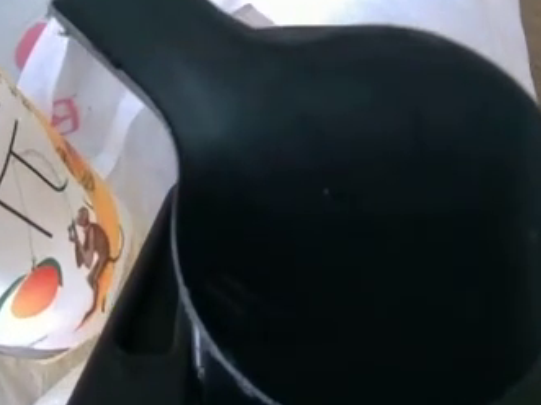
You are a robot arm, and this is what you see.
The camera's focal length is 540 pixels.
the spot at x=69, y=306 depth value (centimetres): 14.7
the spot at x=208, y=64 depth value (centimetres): 6.4
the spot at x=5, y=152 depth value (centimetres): 11.3
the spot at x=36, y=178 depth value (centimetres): 12.4
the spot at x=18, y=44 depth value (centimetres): 22.4
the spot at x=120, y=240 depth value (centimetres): 16.9
